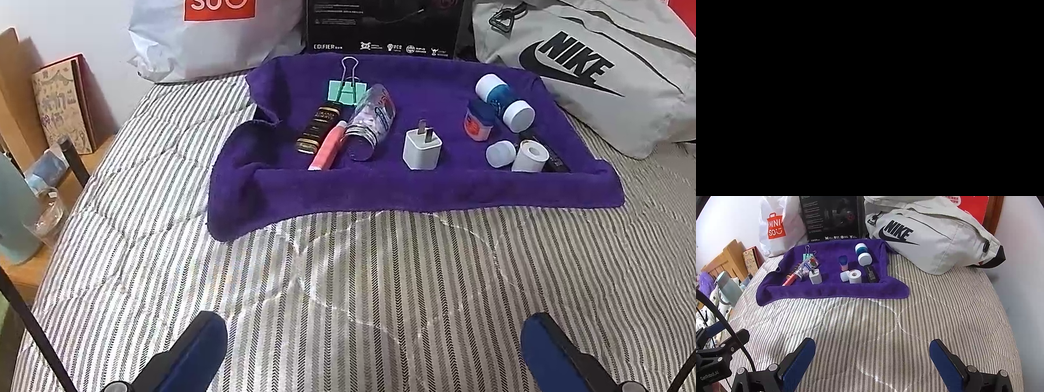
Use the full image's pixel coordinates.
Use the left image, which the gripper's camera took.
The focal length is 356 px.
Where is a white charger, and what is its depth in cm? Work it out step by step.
Position in the image: (422, 149)
Endpoints: (404, 143), (441, 148)
Apparent size = √((441 - 404)² + (148 - 143)²) = 37 px
Actual size ≈ 3.3 cm
Distance = focal length × actual size / apparent size = 356 × 3.3 / 37 = 31.8 cm
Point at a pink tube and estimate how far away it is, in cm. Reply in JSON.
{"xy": [327, 153], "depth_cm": 30.2}
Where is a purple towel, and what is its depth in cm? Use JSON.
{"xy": [415, 194], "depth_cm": 27.6}
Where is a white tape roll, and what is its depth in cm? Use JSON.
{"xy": [529, 154], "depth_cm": 30.2}
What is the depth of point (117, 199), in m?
0.28
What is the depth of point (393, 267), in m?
0.26
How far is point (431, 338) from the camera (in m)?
0.22
